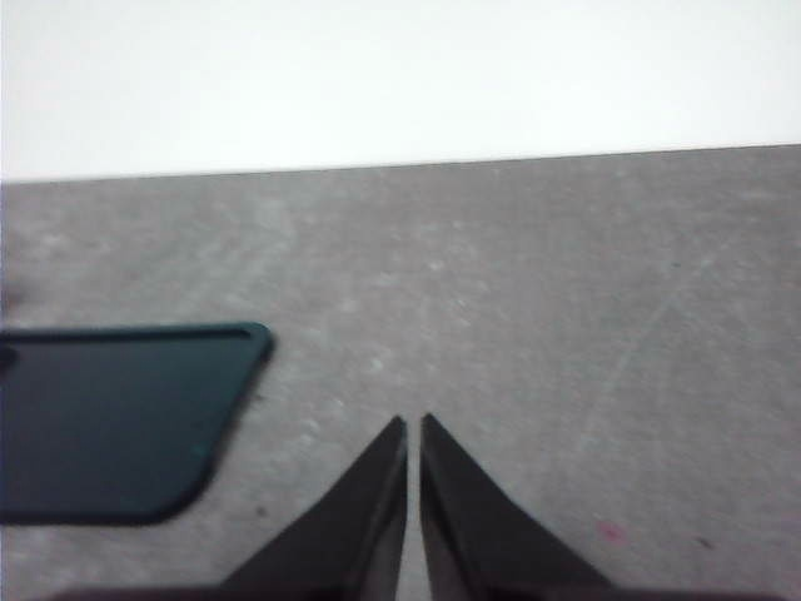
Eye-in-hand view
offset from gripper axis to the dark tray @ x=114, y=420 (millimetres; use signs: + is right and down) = (-172, 113)
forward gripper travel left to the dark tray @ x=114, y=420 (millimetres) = 178
